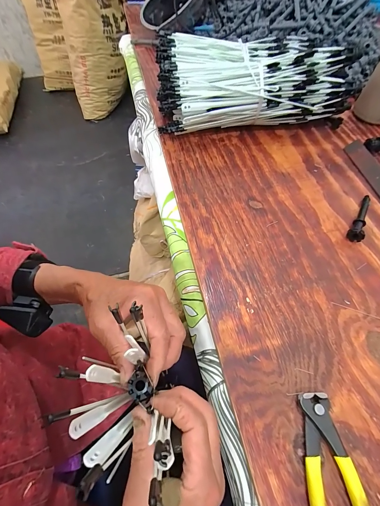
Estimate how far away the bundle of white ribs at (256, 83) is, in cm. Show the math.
Endpoints: (157, 89), (349, 89)
True size ~ 36.3 cm
Size in the image = 349 - 157 = 192 px
Focal length ~ 250 px
Depth = focal length * true size / size in the image = 250 * 36.3 / 192 = 47.3 cm
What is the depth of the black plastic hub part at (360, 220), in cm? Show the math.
Endpoints: (370, 198), (350, 241)
True size ~ 6.9 cm
Size in the image = sqrt((370 - 350)**2 + (241 - 198)**2) = 47 px
Depth = focal length * true size / size in the image = 250 * 6.9 / 47 = 36.7 cm
